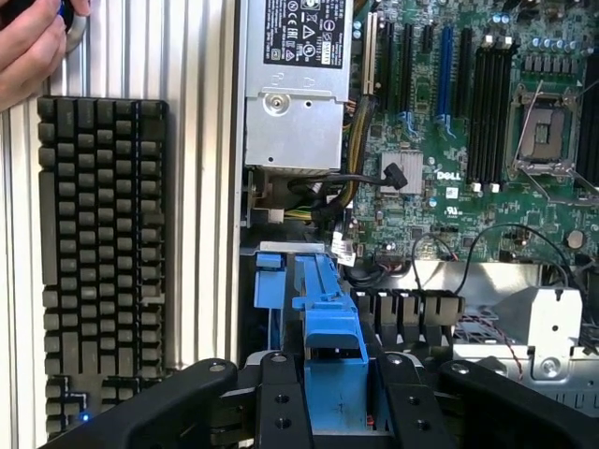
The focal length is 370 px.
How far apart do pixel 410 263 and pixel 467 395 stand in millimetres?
327

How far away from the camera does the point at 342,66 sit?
0.235m

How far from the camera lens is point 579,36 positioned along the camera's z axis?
39.2 centimetres

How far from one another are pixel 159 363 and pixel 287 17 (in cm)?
34.9

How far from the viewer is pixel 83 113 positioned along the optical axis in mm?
356

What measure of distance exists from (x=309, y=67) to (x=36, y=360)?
1.401ft

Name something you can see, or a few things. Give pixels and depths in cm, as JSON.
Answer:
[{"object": "black keyboard", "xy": [103, 253], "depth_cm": 36.8}]

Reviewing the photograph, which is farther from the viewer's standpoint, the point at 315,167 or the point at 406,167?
the point at 406,167

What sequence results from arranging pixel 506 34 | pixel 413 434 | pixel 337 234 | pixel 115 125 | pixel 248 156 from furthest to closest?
pixel 506 34 > pixel 115 125 > pixel 337 234 > pixel 248 156 > pixel 413 434

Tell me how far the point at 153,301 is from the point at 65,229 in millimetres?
113

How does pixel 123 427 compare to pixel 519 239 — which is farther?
pixel 519 239

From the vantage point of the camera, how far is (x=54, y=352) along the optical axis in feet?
1.233

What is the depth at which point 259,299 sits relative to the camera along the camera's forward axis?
0.255 m

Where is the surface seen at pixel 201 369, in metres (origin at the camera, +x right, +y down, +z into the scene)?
(-0.026, 0.039, 0.100)

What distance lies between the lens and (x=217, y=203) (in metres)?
0.403

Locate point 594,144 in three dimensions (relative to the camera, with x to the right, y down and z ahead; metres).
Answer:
(0.325, -0.092, 0.401)

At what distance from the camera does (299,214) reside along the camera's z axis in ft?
1.048

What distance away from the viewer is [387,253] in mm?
402
